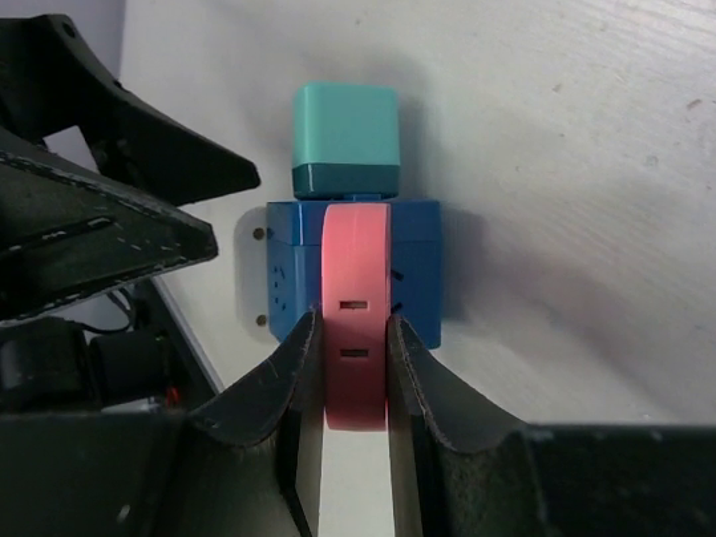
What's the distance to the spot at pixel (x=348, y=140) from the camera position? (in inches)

7.9 inches

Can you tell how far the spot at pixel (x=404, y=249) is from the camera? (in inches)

7.6 inches

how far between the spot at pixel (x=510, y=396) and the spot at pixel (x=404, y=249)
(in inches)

2.9 inches

